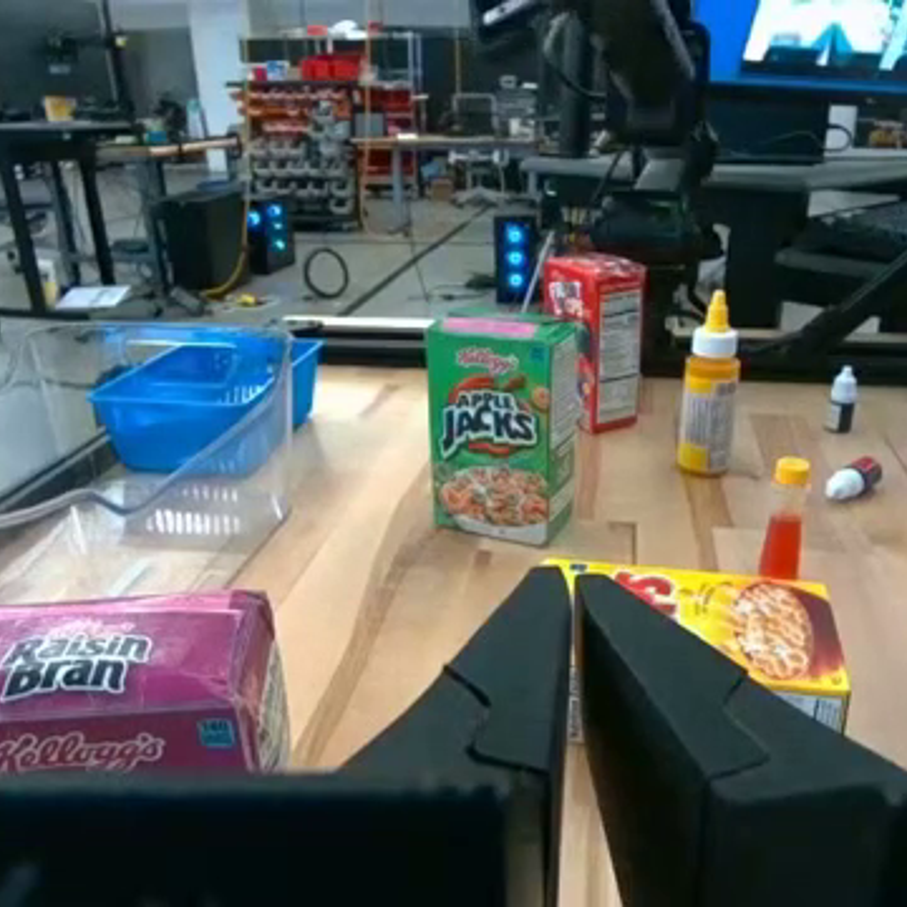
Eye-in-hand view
- Give the straight-line distance between the pink box @ (86, 681) and the tool tip.
A. 434 mm
B. 67 mm
C. 232 mm
D. 124 mm
- D. 124 mm
